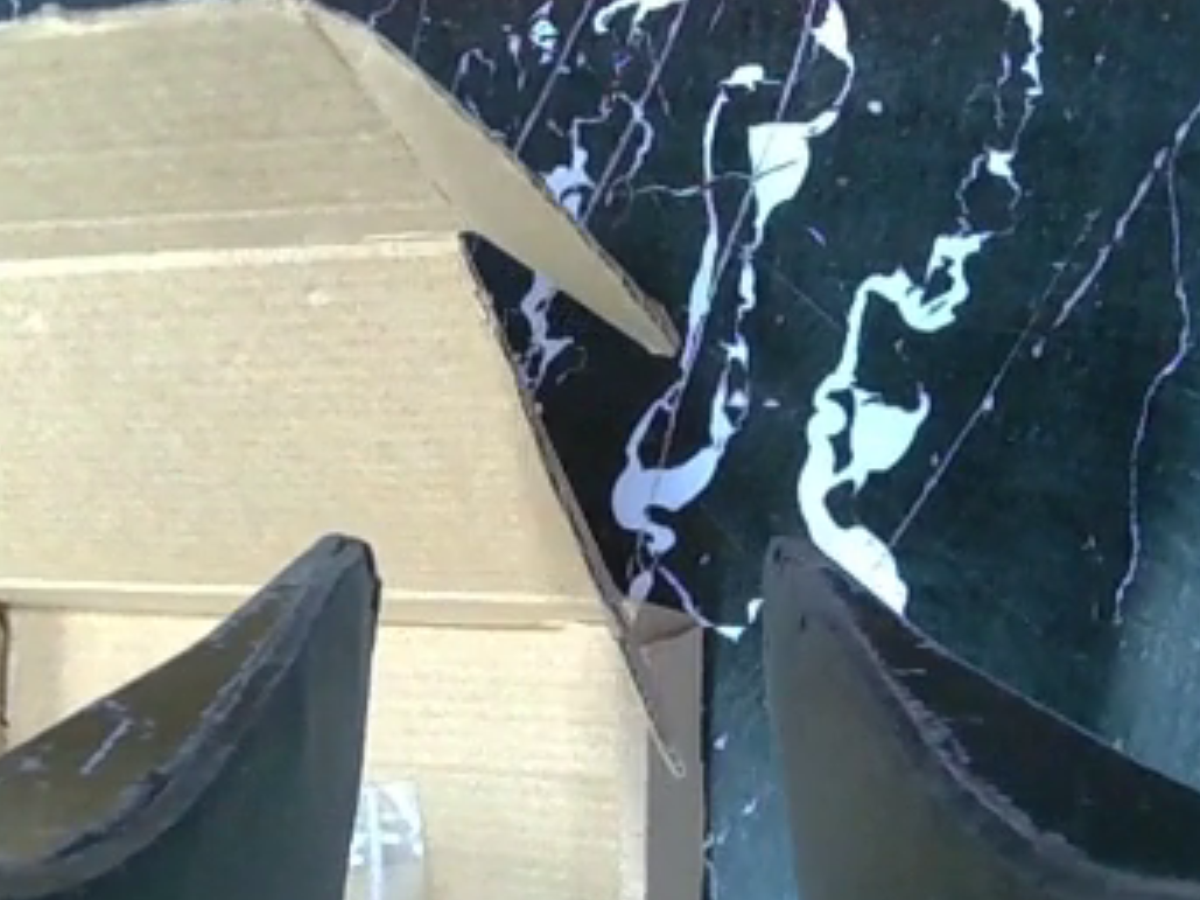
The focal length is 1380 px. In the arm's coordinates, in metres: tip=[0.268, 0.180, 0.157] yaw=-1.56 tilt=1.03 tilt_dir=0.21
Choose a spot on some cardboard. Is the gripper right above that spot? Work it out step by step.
Cardboard: pixel (26, 327)
Where the gripper would land: (801, 580)
Offset right in the image: about -0.100 m
Offset up in the image: about 0.039 m
Image right, in the arm's axes = (cos(yaw), sin(yaw)) = (cos(-1.56), sin(-1.56)) = (0.011, -1.000)
Image up, in the arm's axes = (-sin(yaw), cos(yaw)) = (1.000, 0.011)
Move = offset right * image right + offset up * image up = -0.100 * (0.011, -1.000) + 0.039 * (1.000, 0.011) = (0.038, 0.100) m
Target = tip + move = (0.268, 0.180) + (0.038, 0.100) = (0.306, 0.280) m
Length of the move = sqrt(0.038^2 + 0.100^2) = 0.107 m
Lined up (within 0.02 m)? 0.107 >= 0.02, so no
